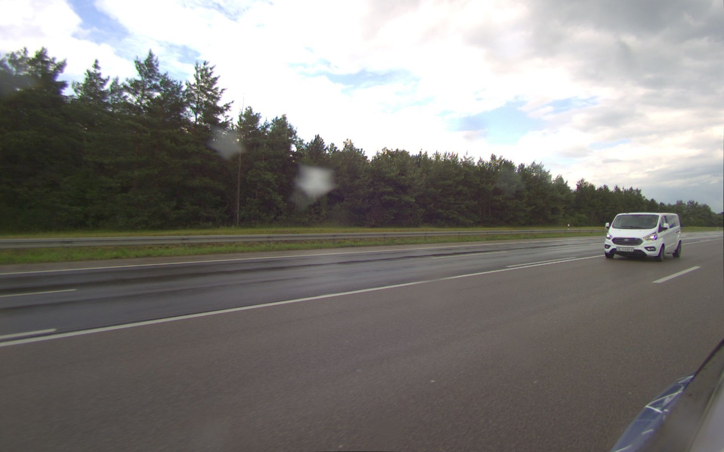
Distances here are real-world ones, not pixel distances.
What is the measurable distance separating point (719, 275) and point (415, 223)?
1128 inches

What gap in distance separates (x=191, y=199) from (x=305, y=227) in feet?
27.4

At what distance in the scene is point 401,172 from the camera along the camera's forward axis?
37.3 m

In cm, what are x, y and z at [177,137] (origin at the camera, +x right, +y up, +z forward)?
(-1165, 528, 2433)

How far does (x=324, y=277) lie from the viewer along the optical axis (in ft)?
31.7

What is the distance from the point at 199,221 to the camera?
26864 millimetres

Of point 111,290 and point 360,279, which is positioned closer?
point 111,290

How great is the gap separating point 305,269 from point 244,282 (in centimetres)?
275

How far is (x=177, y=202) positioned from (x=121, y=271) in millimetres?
20874

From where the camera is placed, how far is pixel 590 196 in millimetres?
72458

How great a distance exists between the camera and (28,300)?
265 inches

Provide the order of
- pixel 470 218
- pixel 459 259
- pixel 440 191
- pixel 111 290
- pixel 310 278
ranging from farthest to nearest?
pixel 470 218, pixel 440 191, pixel 459 259, pixel 310 278, pixel 111 290

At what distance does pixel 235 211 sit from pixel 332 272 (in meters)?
21.9

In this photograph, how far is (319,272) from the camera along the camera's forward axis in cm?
1056

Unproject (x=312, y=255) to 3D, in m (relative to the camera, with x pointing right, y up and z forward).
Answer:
(-1.86, -1.36, 15.74)

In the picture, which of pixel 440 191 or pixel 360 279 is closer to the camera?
pixel 360 279

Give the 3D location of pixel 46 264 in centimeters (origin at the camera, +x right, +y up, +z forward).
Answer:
(-997, -132, 1201)

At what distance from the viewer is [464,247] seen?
21.0 metres

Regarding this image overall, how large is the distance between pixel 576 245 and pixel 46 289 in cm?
2585

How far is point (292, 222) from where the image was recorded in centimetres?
3204

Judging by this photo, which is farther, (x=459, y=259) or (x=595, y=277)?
(x=459, y=259)

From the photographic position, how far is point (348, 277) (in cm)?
977

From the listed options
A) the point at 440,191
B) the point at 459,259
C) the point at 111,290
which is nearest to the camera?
the point at 111,290
